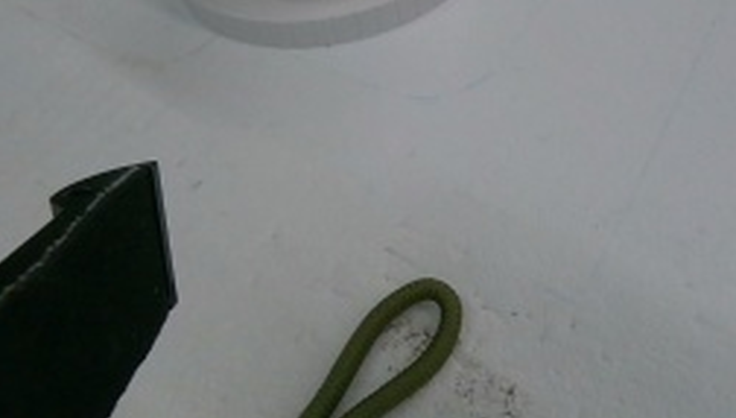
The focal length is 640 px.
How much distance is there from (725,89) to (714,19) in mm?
42

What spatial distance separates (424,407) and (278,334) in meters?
0.053

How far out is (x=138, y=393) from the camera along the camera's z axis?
0.206 metres

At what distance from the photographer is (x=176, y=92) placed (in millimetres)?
283

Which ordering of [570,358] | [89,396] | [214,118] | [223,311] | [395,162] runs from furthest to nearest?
[214,118]
[395,162]
[223,311]
[570,358]
[89,396]

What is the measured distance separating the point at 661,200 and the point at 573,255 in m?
0.038

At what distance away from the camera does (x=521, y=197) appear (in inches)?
8.79

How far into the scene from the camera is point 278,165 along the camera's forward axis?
0.819 feet

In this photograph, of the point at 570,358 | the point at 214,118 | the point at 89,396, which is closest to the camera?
the point at 89,396

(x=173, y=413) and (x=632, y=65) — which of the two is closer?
(x=173, y=413)

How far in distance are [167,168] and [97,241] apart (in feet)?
0.628

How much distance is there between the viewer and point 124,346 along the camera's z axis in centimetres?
8.0

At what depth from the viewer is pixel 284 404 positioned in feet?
0.644

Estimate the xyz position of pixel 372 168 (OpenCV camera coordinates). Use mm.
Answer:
(2, -16, 241)

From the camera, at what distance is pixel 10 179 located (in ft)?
0.882

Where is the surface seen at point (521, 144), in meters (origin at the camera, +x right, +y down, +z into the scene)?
(0.058, -0.024, 0.236)

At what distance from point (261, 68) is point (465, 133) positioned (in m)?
0.100

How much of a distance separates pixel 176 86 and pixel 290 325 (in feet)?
0.440

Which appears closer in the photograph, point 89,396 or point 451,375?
point 89,396

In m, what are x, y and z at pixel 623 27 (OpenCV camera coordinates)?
(0.109, -0.078, 0.261)

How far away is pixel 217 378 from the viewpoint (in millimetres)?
205

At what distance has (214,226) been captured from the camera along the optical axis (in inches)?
9.39

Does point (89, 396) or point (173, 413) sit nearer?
point (89, 396)
